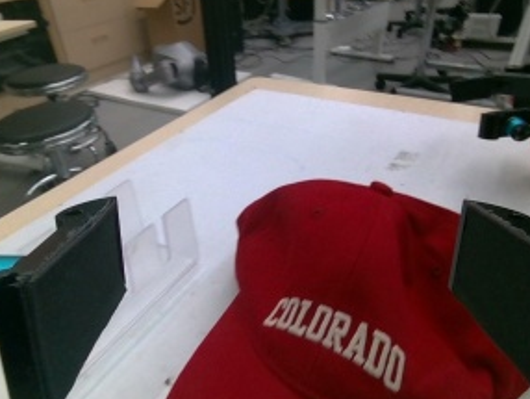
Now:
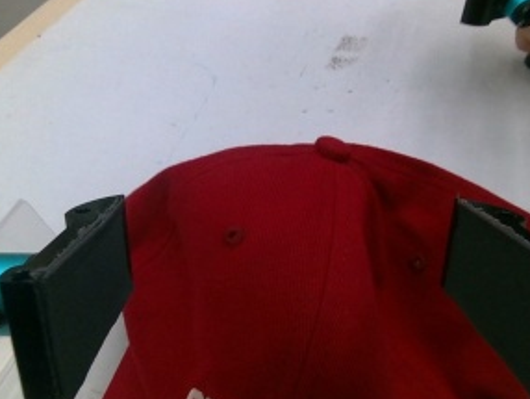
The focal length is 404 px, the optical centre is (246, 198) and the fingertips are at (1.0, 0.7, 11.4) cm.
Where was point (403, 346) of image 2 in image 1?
[422, 320]
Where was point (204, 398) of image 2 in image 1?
[290, 299]
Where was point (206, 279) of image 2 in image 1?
[298, 234]
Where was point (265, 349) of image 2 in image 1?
[331, 265]
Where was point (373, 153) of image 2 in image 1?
[409, 199]
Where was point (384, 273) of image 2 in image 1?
[412, 274]
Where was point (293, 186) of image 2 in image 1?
[354, 198]
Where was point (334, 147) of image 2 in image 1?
[381, 187]
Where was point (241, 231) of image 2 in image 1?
[322, 211]
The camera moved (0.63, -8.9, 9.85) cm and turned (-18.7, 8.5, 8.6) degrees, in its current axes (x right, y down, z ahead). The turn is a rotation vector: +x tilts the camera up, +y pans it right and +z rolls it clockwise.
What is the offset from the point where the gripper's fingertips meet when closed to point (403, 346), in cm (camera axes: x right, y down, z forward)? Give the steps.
In image 1: (422, 320)
Lens distortion: small
Without the rotation = (422, 320) rotated by (18.7, -8.5, -8.6) degrees = (355, 161)
Disparity in y = 161 - 346 = -185 px
Pixels from centre = 161 - 198 = -37 px
Depth = (focal length * move down - pixels from centre * move ahead) / disparity = (404 * (-8.9) - (-37) * 9.85) / (-185) = (-3595.6 - (-364.45)) / (-185) = -3231.15 / (-185) = 17.5 cm
Right of the camera = (x - centre x) * depth / focal length = (403 - 246) * 17.5 / 404 = 6.8 cm
Down from the camera = (y - centre y) * depth / focal length = (346 - 198) * 17.5 / 404 = 6.4 cm
Offset = (right, down, depth) - fingertips = (6.8, 6.4, 17.5) - (1.0, 0.7, 11.4) = (5.8, 5.7, 6.1) cm
Is that point where the fingertips would close? no
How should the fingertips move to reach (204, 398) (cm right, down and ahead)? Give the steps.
In image 1: (290, 299)
Lens distortion: small
Without the rotation = (290, 299) rotated by (18.7, -8.5, -8.6) degrees = (234, 162)
Disparity in y = 162 - 398 = -236 px
Pixels from centre = 162 - 198 = -36 px
Depth = (focal length * move down - pixels from centre * move ahead) / disparity = (404 * (-8.9) - (-36) * 9.85) / (-236) = (-3595.6 - (-354.6)) / (-236) = -3241 / (-236) = 13.7 cm
Right of the camera = (x - centre x) * depth / focal length = (204 - 246) * 13.7 / 404 = -1.4 cm
Down from the camera = (y - centre y) * depth / focal length = (398 - 198) * 13.7 / 404 = 6.8 cm
Offset = (right, down, depth) - fingertips = (-1.4, 6.8, 13.7) - (1.0, 0.7, 11.4) = (-2.4, 6.1, 2.3) cm
Is that point where the fingertips would close? no
